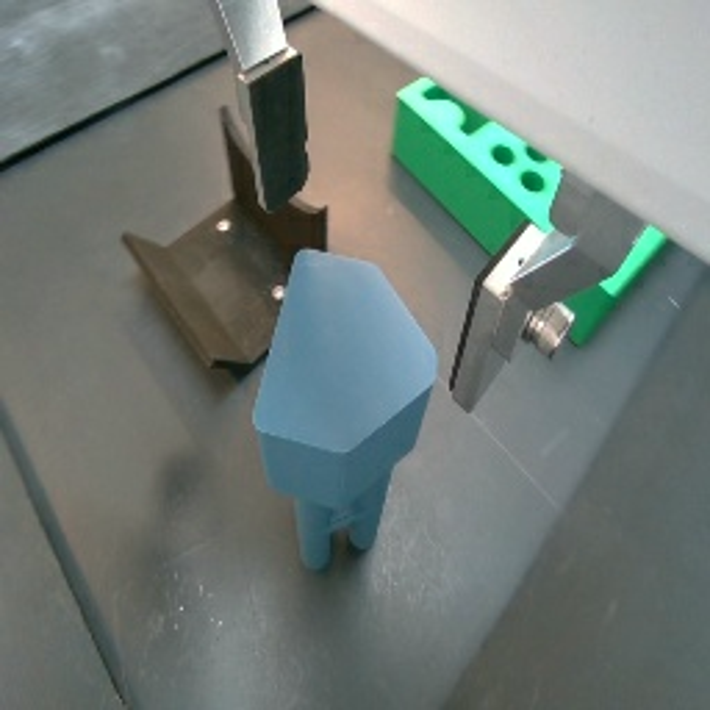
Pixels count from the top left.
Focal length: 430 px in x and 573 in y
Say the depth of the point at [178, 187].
around 405 mm
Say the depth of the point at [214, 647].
around 245 mm
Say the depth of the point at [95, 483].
around 281 mm
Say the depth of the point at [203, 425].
around 303 mm
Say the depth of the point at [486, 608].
around 260 mm
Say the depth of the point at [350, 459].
around 142 mm
